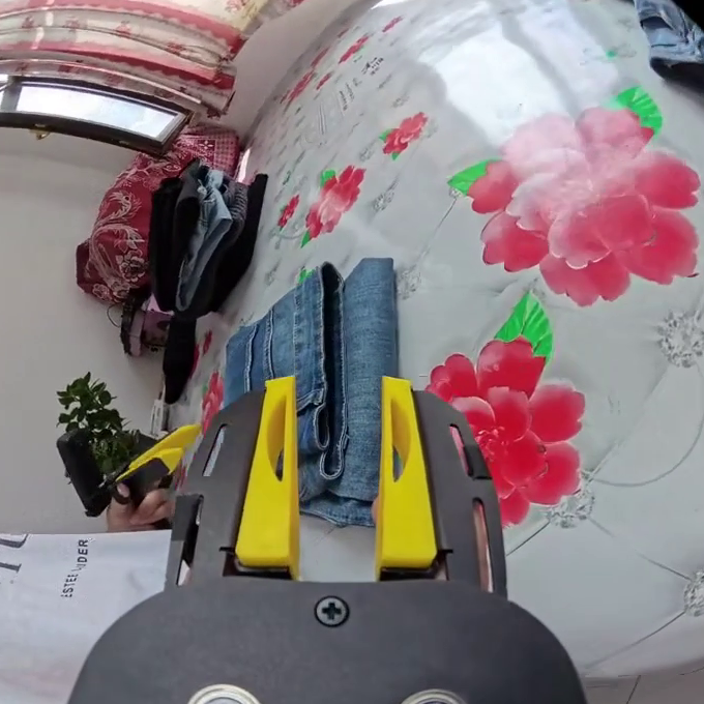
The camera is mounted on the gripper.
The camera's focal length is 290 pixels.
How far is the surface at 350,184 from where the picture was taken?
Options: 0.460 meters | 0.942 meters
0.460 meters
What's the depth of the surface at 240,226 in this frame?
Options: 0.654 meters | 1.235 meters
0.654 meters
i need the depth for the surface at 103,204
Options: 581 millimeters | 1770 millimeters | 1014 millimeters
1014 millimeters
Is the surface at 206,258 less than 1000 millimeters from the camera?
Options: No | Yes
Yes
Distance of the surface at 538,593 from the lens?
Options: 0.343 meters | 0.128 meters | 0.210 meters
0.128 meters
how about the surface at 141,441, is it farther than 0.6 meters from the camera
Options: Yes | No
Yes
